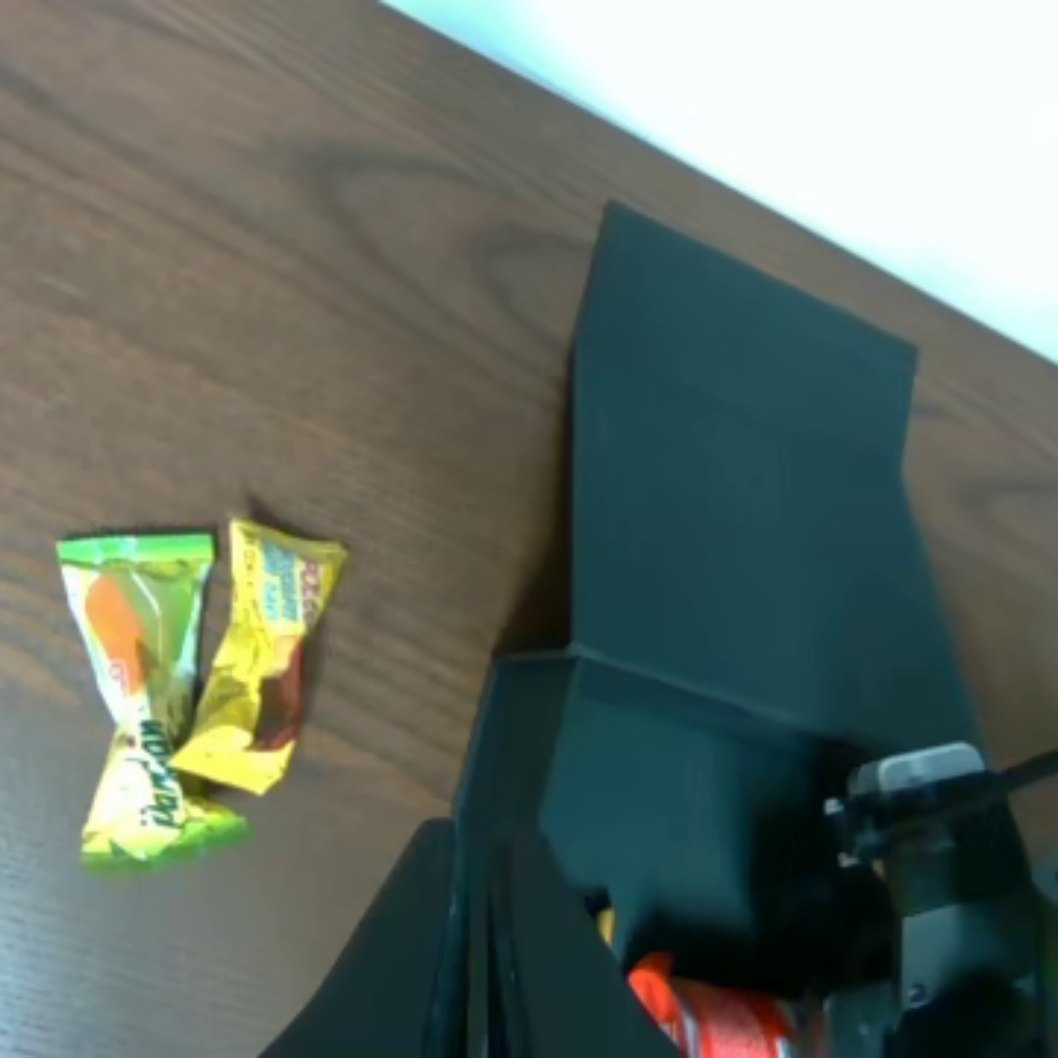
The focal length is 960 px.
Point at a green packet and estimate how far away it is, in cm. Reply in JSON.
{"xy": [130, 574], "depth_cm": 36.2}
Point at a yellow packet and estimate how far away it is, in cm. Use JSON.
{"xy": [286, 568], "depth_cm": 36.7}
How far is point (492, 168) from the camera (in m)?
0.463
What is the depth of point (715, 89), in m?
0.466
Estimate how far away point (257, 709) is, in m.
0.356
